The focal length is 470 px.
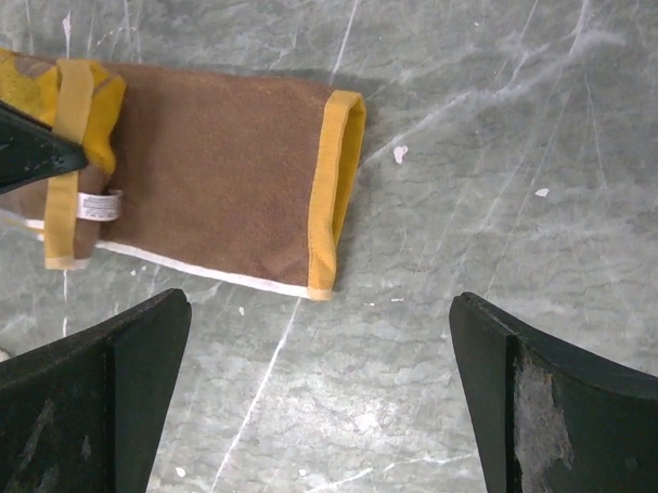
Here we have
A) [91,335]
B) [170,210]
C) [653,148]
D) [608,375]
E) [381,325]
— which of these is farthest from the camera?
[170,210]

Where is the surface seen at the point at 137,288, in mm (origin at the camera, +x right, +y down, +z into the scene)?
(-138, 30, 339)

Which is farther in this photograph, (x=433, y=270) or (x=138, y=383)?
(x=433, y=270)

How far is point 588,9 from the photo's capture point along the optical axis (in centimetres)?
21.9

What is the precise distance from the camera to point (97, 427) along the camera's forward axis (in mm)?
94

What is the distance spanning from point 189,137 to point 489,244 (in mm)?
195

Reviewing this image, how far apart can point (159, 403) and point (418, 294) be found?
0.17m

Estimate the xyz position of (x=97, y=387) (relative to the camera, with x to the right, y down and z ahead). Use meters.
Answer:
(-0.046, 0.028, 0.094)

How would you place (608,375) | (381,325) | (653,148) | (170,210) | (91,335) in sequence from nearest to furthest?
(608,375)
(91,335)
(653,148)
(381,325)
(170,210)

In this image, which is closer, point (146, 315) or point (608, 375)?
point (608, 375)

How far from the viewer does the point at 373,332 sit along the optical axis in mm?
272

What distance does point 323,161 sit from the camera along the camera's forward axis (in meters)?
0.25

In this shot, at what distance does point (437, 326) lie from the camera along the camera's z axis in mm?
258

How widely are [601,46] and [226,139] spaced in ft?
0.68

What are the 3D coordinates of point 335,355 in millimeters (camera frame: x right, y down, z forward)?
(4, 66, 282)

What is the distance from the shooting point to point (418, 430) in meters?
0.27

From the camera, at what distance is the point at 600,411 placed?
0.207 feet

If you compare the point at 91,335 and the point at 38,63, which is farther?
the point at 38,63

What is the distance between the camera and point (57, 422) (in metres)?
0.08

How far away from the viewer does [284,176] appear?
0.913 feet

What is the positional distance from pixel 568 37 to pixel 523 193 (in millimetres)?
78

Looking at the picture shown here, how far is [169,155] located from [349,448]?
217mm

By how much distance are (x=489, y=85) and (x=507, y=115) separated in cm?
1.9
